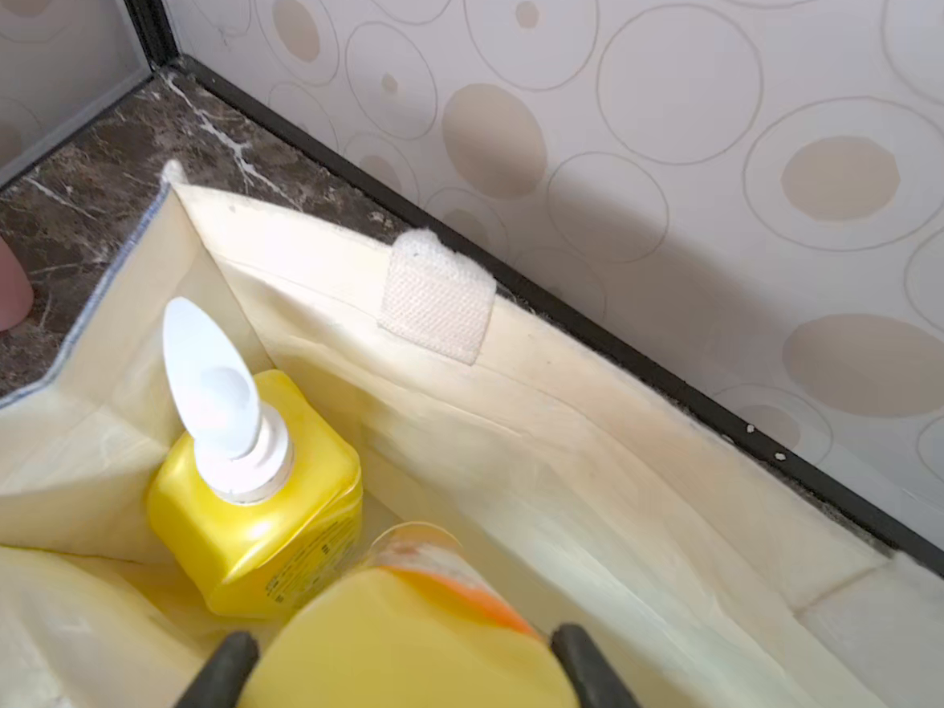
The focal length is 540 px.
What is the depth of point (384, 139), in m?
0.55
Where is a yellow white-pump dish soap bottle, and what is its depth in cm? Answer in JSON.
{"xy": [254, 499], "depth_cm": 20.8}
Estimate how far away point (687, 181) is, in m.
0.39
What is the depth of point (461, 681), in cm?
6.8
